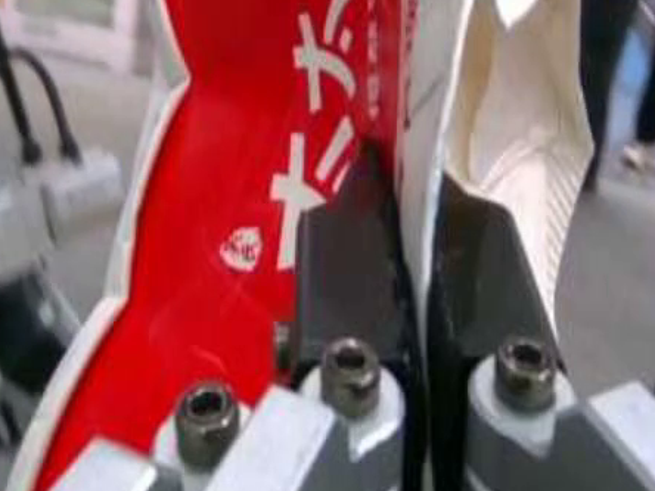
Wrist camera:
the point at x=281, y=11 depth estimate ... 13.9 cm
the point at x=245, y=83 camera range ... 14.6 cm
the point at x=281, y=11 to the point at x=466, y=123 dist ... 4.0 cm
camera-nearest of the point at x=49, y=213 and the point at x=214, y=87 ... the point at x=214, y=87
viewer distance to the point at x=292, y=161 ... 14.4 cm
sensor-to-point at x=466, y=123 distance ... 12.9 cm
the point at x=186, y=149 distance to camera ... 15.0 cm
